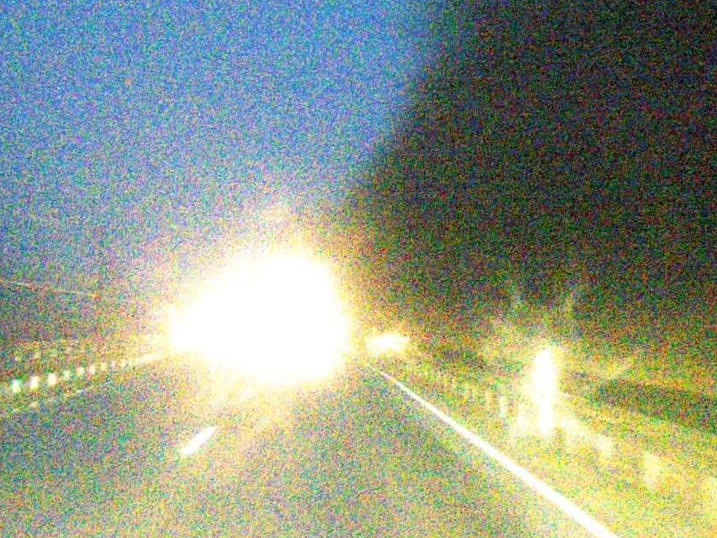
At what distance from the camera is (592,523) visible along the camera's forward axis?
11.0 m

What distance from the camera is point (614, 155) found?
30224 mm

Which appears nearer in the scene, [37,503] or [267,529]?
[267,529]

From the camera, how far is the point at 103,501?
1109cm

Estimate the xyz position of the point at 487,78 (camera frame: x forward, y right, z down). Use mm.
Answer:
(35078, 3227, -4540)

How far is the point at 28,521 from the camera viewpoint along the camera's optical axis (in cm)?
1029

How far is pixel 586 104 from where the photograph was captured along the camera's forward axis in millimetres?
33349

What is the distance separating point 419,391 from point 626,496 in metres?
19.0

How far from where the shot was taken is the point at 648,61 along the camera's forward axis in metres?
25.0

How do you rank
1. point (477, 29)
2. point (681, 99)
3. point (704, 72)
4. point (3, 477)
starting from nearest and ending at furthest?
point (3, 477) < point (681, 99) < point (704, 72) < point (477, 29)

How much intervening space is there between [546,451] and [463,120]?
93.5ft

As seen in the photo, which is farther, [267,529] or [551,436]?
[551,436]

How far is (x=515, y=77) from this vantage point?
3480 cm

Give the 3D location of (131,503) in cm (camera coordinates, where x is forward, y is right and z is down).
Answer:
(1131, -186, 183)

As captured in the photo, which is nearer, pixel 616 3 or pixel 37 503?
pixel 37 503

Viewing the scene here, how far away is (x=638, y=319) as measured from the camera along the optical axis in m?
21.4

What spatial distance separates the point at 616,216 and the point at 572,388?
26.3ft

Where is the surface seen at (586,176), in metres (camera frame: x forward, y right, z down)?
(33.35, 5.42, -2.10)

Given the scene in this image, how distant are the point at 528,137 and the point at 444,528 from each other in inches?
1210

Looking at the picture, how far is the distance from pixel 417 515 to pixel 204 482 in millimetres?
2305

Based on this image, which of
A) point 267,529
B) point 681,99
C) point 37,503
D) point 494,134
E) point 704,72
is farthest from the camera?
point 494,134

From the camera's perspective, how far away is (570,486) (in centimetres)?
1262

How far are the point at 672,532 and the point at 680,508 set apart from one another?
1606 mm
